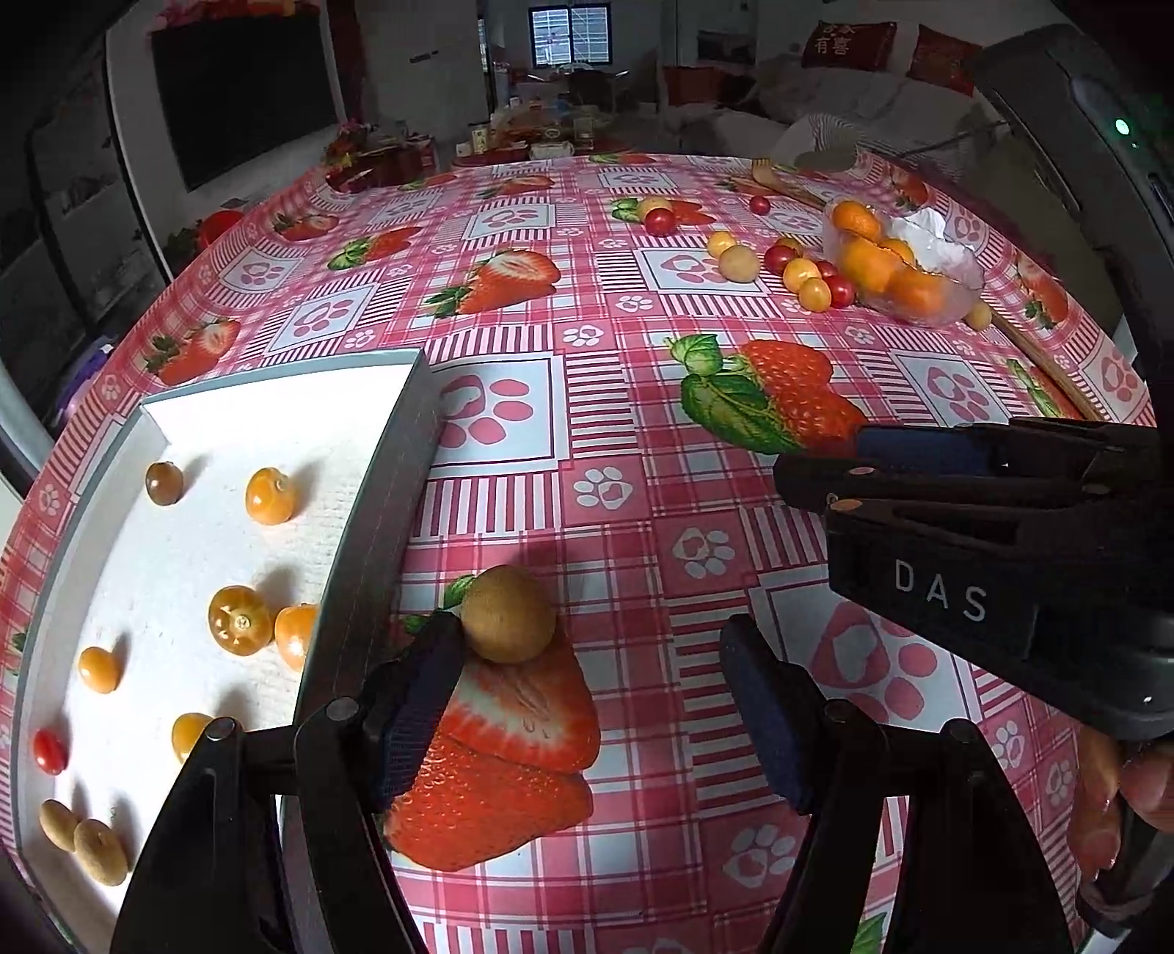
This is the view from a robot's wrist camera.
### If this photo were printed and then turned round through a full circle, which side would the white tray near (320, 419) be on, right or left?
left

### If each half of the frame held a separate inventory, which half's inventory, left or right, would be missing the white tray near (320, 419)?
right

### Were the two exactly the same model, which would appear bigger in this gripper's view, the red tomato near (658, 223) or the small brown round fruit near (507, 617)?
the small brown round fruit

